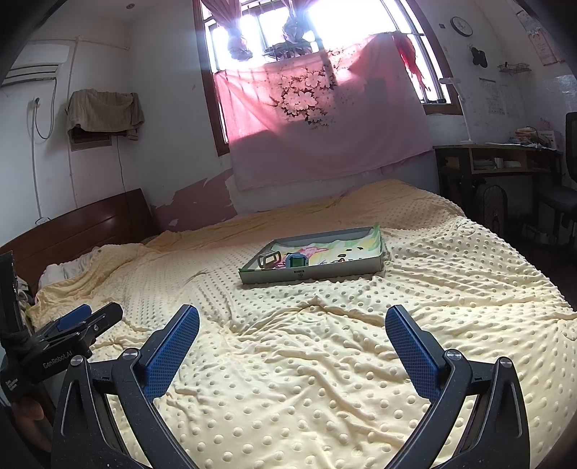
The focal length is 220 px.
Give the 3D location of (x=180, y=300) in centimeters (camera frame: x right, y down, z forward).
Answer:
(-29.5, 15.3, 53.2)

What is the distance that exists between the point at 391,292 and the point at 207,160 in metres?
1.559

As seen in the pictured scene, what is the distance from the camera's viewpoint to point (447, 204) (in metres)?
0.660

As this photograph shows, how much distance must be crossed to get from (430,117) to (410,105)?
0.554 ft

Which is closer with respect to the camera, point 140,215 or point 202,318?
point 202,318

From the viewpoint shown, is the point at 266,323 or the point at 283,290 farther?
the point at 283,290

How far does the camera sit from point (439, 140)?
107.9cm

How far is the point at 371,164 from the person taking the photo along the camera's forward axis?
1244mm

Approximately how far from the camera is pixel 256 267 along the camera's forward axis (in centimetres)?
63.0

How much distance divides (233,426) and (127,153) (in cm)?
216.5

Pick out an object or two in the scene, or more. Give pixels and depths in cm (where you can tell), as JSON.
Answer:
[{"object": "chain", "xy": [335, 260]}, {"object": "small teal box", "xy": [296, 260], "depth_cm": 53.1}]

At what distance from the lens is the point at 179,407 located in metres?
0.201

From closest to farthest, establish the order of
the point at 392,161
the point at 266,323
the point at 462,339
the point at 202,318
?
the point at 462,339 → the point at 266,323 → the point at 202,318 → the point at 392,161

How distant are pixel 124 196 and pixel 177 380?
1.797m

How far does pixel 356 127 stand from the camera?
3.899ft

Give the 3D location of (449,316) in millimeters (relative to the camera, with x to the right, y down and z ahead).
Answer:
(218, 100, 234)

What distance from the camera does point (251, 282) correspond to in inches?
21.44

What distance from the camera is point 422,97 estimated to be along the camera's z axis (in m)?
1.067
